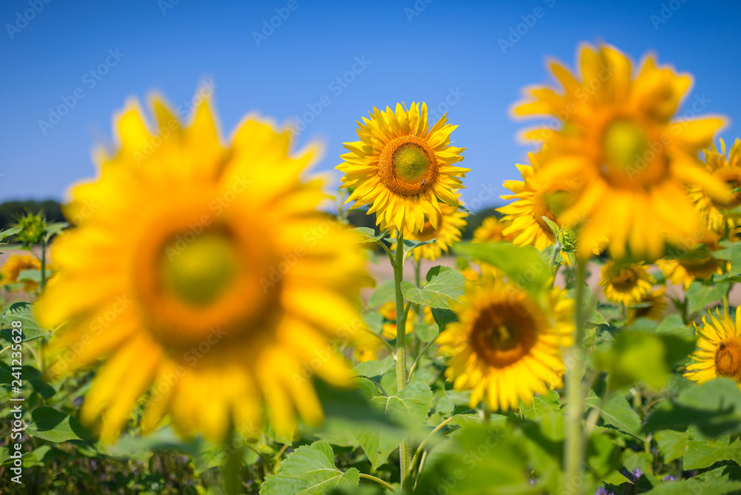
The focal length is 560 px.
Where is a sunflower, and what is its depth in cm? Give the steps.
Location: (200, 281)
Edges: (167, 106), (218, 438)
Apparent size = √((218 - 167)² + (438 - 106)²) = 336 px
Real size ≈ 17.6 cm
Distance = focal length × real size / apparent size = 560 × 17.6 / 336 = 29.3 cm
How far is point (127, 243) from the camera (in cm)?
29.6
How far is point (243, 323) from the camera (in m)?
0.29
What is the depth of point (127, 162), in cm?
29.2
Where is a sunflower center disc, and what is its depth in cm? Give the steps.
Location: (199, 269)
Edges: (163, 285), (236, 252)
Apparent size = √((236 - 163)² + (285 - 252)²) = 80 px
Real size ≈ 4.3 cm
Distance = focal length × real size / apparent size = 560 × 4.3 / 80 = 30.1 cm
